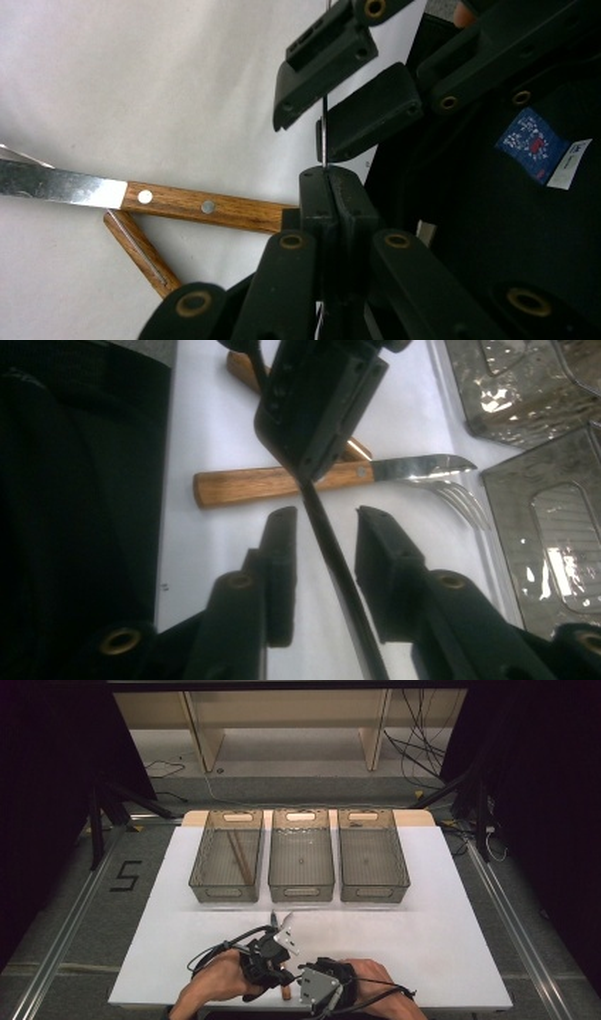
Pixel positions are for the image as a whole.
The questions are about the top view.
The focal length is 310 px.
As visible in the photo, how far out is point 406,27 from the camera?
0.612 feet

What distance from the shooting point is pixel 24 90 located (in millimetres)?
148

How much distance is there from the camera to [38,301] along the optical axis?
139mm

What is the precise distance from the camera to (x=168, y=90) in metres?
0.159

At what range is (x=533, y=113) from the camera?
0.214m

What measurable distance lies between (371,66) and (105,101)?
5.69 inches

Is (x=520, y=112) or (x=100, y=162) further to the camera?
(x=520, y=112)

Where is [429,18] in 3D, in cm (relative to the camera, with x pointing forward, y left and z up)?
(19.3, -8.2, 9.7)

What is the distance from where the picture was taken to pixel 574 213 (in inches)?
7.44

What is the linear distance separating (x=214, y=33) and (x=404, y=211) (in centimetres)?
17.3

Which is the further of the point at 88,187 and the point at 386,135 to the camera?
the point at 88,187

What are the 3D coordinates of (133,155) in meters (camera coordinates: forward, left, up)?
(0.153, 0.083, 0.008)

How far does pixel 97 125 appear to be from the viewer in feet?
0.496

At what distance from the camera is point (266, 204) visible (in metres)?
0.149

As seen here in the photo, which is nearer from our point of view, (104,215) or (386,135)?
(386,135)

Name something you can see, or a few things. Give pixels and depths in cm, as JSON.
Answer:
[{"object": "thin dark metal strip", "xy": [323, 131], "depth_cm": 12.4}]

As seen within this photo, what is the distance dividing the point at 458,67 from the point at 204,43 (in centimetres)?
12.6
